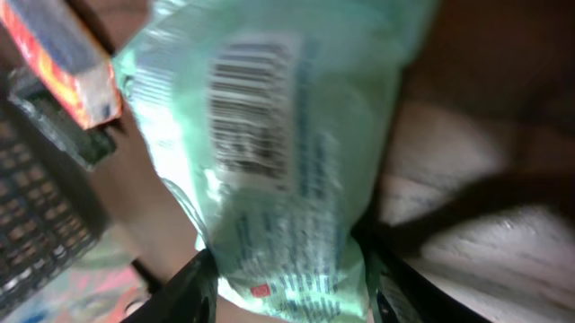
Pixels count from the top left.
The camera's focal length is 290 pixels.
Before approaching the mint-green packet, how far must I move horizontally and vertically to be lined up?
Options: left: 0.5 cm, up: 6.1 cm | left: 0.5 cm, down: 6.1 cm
left: 0.5 cm, up: 6.1 cm
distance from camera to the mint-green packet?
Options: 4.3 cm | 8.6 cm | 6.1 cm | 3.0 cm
6.1 cm
